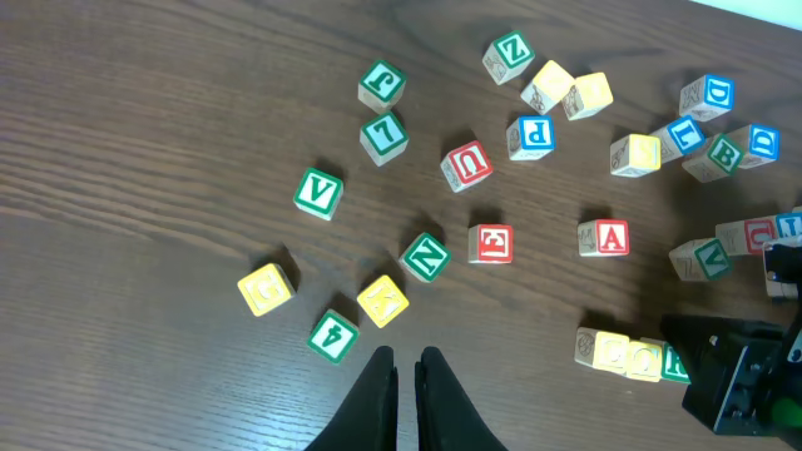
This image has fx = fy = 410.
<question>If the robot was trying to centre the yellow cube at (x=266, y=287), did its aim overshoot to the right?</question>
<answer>Yes</answer>
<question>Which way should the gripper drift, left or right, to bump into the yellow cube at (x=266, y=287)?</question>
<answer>Left</answer>
